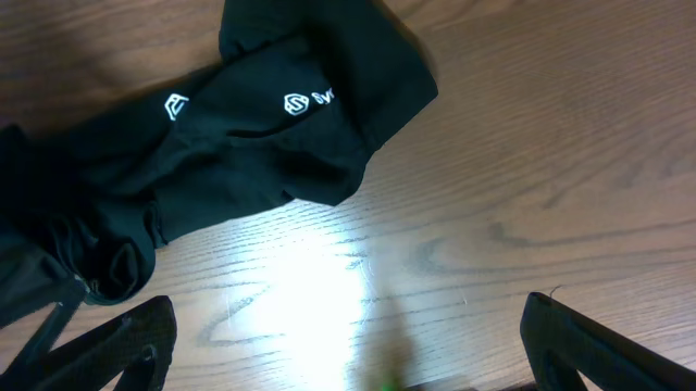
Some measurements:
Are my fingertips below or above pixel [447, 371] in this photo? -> Above
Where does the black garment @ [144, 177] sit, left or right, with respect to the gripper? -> Left
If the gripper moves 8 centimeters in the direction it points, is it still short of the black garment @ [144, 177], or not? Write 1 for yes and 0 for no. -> 1
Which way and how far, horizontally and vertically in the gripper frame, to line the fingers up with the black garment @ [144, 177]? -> Left by 16.2 centimeters, then down by 3.3 centimeters
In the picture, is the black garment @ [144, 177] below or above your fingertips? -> Above
